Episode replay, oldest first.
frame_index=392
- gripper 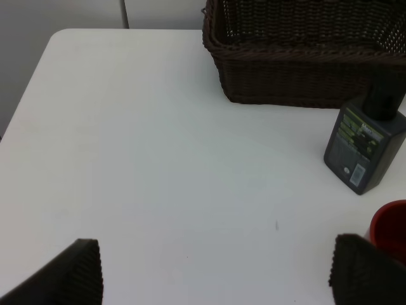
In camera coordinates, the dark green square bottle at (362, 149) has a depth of 41.5 centimeters.
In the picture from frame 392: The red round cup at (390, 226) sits 37.0 centimeters from the camera.
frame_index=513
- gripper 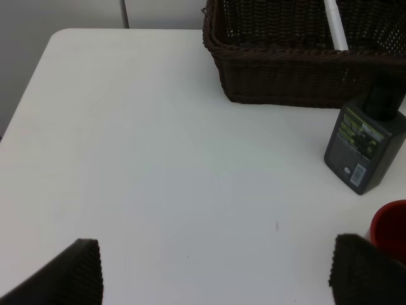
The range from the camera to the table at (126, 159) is 48.5 centimeters.
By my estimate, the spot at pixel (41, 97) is 55.4 centimeters from the camera.
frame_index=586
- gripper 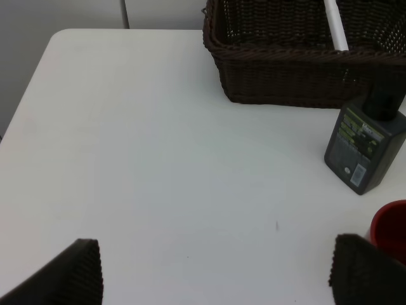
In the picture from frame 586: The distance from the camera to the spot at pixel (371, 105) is 38.1 centimeters.
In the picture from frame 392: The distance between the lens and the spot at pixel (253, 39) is 66.0 centimeters.
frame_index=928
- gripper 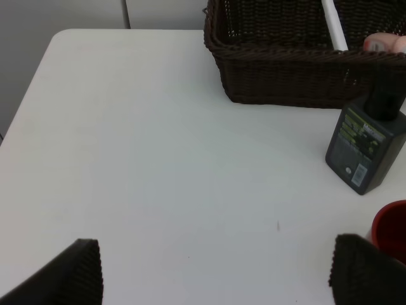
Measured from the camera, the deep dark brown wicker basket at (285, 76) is 49.9 centimeters away.
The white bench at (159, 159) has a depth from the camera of 48.5 centimeters.
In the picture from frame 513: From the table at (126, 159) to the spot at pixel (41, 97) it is 17.4 centimeters.
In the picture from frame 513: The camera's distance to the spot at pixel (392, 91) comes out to 36.2 centimeters.
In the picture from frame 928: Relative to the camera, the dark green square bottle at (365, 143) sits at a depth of 40.6 centimeters.
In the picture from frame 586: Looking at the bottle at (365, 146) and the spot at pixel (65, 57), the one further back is the spot at pixel (65, 57).
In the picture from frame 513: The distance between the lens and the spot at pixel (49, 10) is 69.0 centimeters.
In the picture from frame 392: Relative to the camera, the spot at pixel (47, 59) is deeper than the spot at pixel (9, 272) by 22.6 centimeters.
